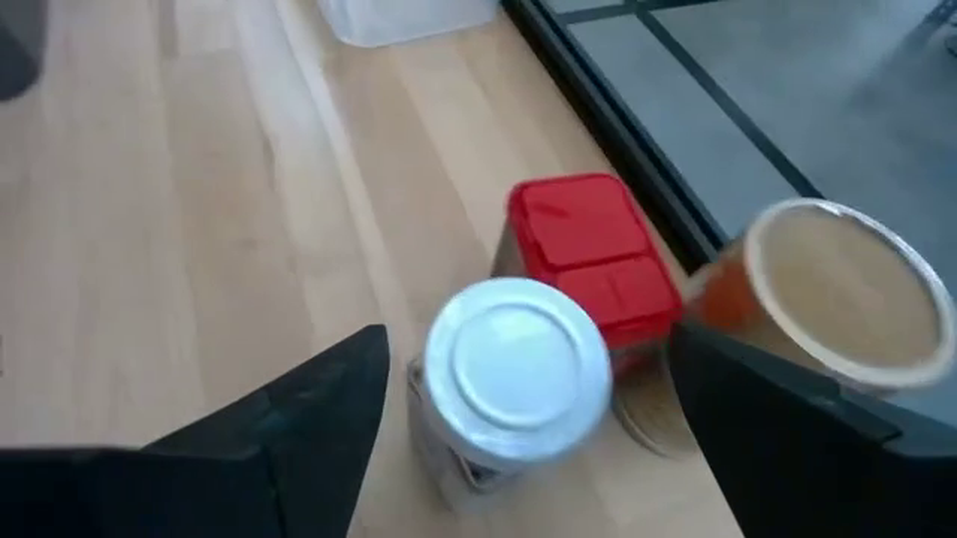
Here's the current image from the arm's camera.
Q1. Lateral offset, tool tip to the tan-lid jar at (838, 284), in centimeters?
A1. 8.9cm to the right

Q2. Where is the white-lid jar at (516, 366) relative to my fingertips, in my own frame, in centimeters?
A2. 0.2cm to the left, then 0.3cm down, then 0.0cm forward

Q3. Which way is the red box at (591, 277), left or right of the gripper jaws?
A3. Right

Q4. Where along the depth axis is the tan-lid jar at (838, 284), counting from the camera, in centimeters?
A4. About 13.3cm

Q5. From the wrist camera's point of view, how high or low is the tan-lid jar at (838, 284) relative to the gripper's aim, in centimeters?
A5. 0.6cm up

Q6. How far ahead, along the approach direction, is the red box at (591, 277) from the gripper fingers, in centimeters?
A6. About 5.0cm

